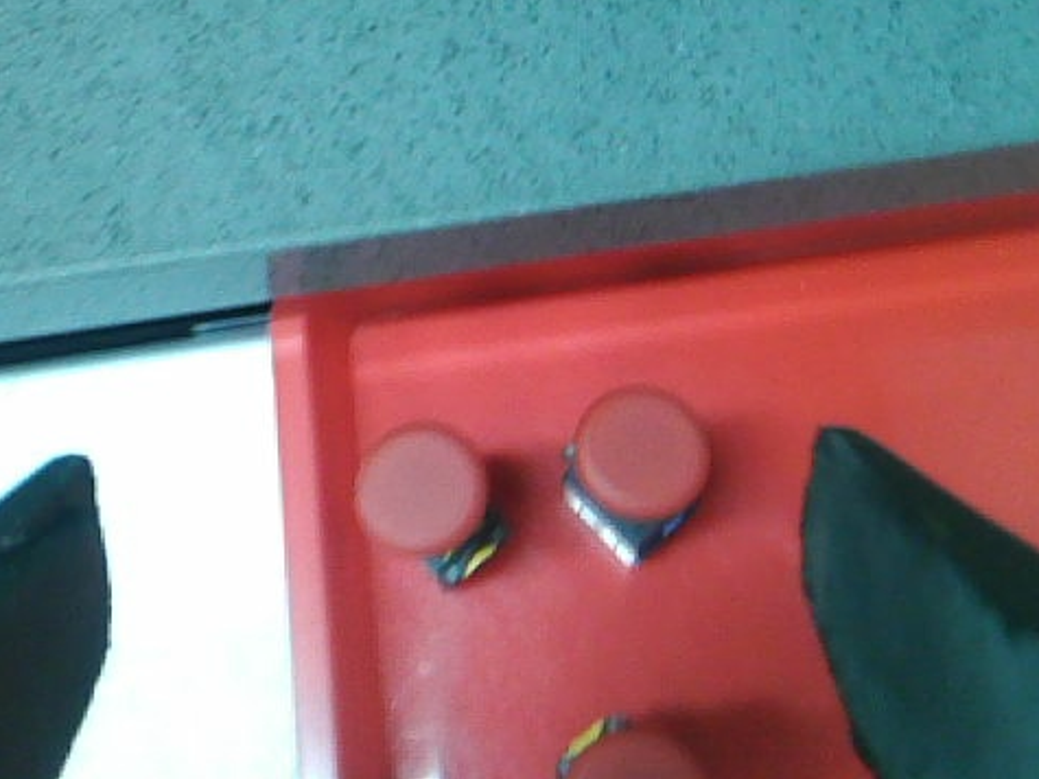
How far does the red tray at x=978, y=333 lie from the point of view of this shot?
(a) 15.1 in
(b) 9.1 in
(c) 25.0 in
a
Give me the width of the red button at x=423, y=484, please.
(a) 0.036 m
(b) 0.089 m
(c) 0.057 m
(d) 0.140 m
a
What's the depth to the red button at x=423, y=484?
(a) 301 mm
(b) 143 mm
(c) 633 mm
a
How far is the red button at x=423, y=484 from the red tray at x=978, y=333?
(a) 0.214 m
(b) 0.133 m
a
